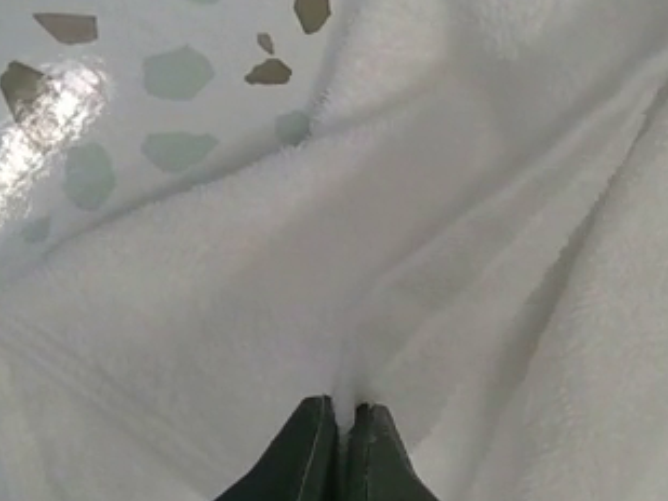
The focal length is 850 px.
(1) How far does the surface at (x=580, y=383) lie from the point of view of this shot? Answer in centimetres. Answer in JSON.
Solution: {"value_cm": 19.6}
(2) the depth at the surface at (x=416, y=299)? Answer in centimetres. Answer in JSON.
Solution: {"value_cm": 20.5}
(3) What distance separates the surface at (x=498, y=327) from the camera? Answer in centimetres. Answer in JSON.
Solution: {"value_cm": 20.4}
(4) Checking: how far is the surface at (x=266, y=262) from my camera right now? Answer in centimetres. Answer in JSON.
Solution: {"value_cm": 20.5}
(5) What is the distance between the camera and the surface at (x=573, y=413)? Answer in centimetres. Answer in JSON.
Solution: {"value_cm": 19.5}
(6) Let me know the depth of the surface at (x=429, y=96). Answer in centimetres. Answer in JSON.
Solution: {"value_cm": 19.7}
